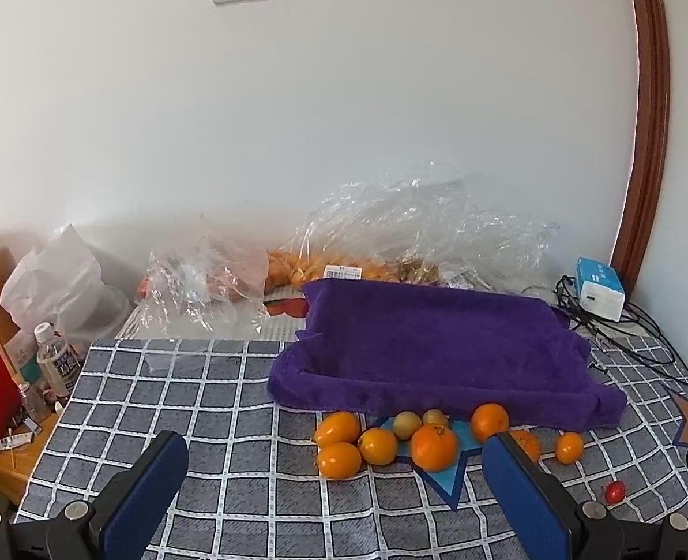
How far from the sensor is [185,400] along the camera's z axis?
0.33 m

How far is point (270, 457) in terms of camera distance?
269 mm

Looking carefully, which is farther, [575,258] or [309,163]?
[575,258]

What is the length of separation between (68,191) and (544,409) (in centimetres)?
84.1

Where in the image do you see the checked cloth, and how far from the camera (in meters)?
(283,538), 0.207 meters

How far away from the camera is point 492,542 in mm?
200

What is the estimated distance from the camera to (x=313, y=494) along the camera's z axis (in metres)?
0.24

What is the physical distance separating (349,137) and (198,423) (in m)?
0.47

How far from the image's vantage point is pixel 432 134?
1.800 ft

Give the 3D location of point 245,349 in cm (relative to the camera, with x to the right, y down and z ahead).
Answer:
(-11.5, 7.9, 39.5)

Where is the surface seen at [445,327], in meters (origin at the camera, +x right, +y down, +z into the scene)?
(0.135, 0.061, 0.457)

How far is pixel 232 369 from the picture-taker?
369 millimetres

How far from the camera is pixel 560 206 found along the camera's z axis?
0.60m

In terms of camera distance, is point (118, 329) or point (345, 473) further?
point (118, 329)

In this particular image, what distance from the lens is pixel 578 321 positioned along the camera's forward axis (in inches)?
19.63

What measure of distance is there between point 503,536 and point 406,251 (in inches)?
17.34

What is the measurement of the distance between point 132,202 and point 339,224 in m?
0.38

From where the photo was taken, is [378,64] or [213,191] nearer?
[378,64]
